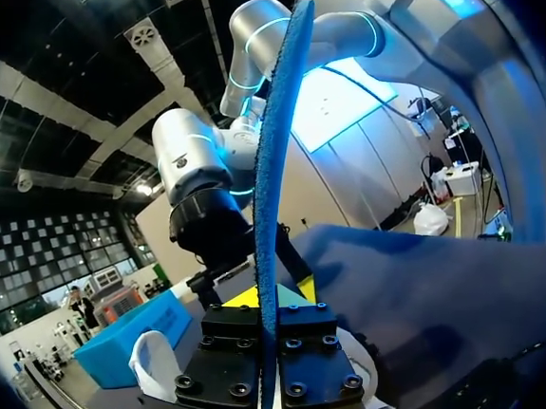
please estimate depth for the insole near (272, 194)
Use m. Tell me briefly.
In camera coordinates, the insole near (272, 194) has a depth of 0.06 metres.
please estimate depth for the point at (284, 208)
Use m. Tell me briefly.
In camera coordinates, the point at (284, 208) has a depth of 2.10 metres.
please estimate depth for the point at (389, 176)
Use m. Tell me briefly.
In camera coordinates, the point at (389, 176) has a depth of 2.12 metres.
please estimate depth for the point at (381, 55)
Use m. Tell me briefly.
In camera coordinates, the point at (381, 55) has a depth of 0.33 metres.
please estimate depth for the point at (370, 155)
Use m. Tell me briefly.
In camera coordinates, the point at (370, 155) has a depth of 2.11 metres.
please estimate depth for the point at (277, 328)
Use m. Tell me briefly.
In camera coordinates, the point at (277, 328) has a depth of 0.07 metres.
